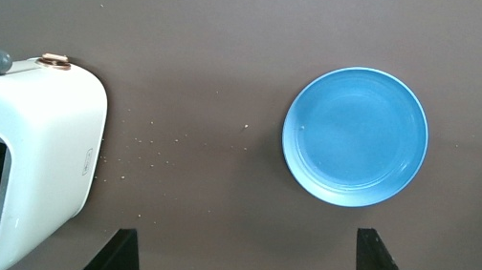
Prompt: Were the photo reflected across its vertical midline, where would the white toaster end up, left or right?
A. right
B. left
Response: A. right

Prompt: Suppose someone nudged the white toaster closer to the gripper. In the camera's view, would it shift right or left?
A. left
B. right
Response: B. right

